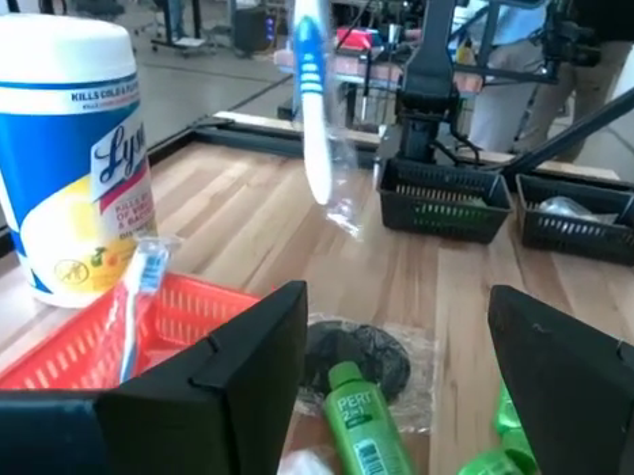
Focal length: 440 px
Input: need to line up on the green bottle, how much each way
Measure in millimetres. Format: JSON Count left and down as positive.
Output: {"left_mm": 10, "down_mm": 144}
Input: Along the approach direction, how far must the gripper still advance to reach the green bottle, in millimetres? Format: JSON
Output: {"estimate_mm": 114}
